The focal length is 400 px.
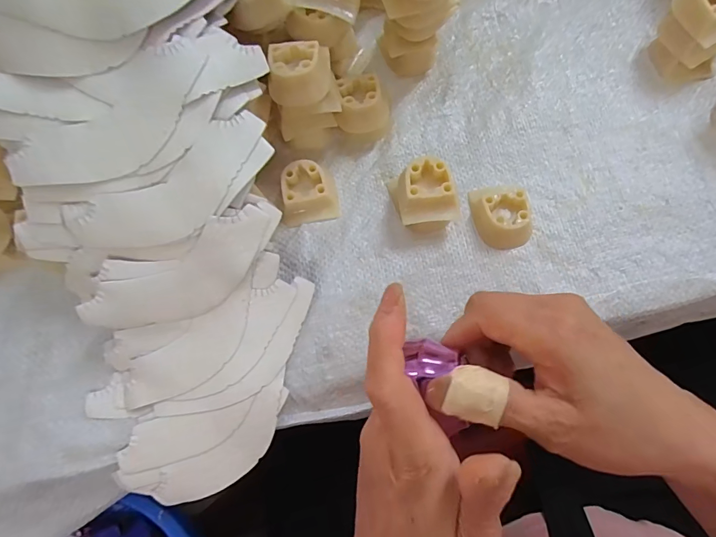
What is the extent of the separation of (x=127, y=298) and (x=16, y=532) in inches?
6.59

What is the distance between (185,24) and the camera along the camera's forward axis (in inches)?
8.71

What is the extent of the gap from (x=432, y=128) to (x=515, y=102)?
0.066m

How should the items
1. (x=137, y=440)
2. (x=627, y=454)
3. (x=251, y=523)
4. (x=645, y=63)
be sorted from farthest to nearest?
(x=251, y=523) → (x=645, y=63) → (x=137, y=440) → (x=627, y=454)

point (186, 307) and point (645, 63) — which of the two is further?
point (645, 63)

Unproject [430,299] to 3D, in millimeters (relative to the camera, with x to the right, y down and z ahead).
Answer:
(49, 20, 262)

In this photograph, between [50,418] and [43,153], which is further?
[50,418]

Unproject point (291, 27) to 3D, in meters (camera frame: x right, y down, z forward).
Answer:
(-0.043, -0.161, 0.274)

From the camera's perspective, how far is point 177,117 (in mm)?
222

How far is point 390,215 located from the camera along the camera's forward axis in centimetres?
28.3

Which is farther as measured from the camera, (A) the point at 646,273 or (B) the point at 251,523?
(B) the point at 251,523

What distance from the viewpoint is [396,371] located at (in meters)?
0.158

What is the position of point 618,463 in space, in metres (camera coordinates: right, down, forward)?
(0.108, 0.081, 0.157)

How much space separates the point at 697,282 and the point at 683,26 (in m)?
0.183

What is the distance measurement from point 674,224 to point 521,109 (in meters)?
0.135

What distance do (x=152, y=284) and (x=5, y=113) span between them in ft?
0.361

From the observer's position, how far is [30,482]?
0.257 meters

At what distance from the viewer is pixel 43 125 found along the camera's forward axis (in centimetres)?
22.6

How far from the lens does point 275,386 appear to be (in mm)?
251

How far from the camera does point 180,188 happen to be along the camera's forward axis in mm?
225

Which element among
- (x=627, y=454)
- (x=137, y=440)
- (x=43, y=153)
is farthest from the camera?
(x=137, y=440)

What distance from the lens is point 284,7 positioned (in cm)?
25.9

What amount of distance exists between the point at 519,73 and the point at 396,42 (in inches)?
3.88
